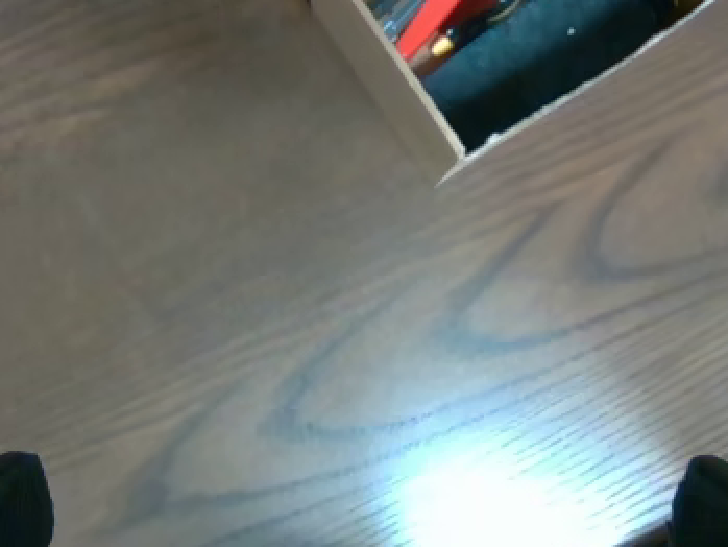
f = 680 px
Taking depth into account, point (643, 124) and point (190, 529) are fourteen inches apart.
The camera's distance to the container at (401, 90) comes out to thirteen inches.
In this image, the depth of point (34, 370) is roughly sixteen inches.
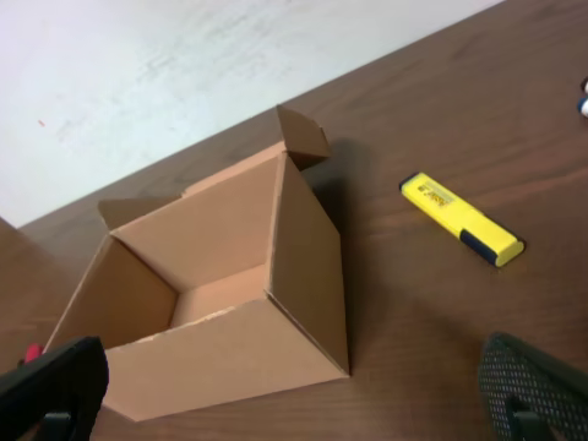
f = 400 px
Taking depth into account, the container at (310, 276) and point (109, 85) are twenty-two inches apart.
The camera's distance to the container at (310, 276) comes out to ten inches.
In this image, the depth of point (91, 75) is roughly twenty-five inches.
